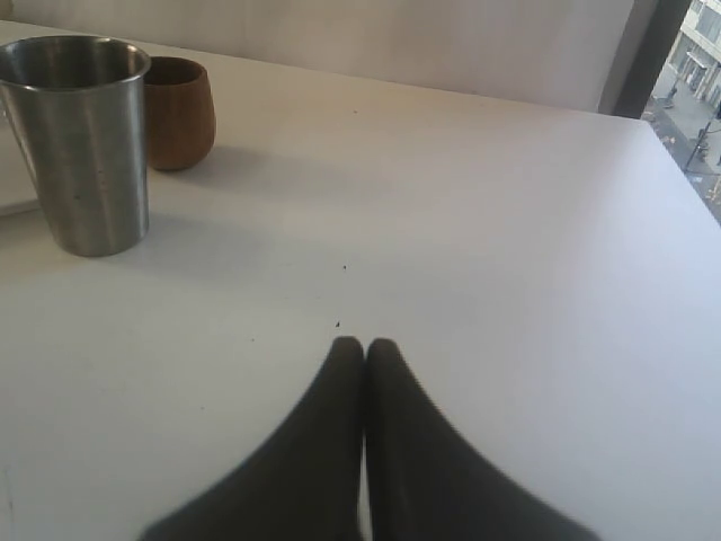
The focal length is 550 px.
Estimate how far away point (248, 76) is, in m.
0.654
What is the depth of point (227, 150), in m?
0.499
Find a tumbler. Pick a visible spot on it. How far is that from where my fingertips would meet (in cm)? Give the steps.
Where the fingertips would meet: at (366, 403), depth ≈ 12.0 cm
Tumbler: at (85, 148), depth ≈ 30.9 cm
Forward = object depth − fingertip depth = 30.9 − 12.0 = 18.9 cm
Right of the fingertips ≈ -15.3 cm
Down from the fingertips ≈ -8.9 cm
Distance = √(forward² + right² + down²) = √(18.9² + (-15.3)² + (-8.9)²) = 25.9 cm
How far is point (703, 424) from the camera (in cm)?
30.9
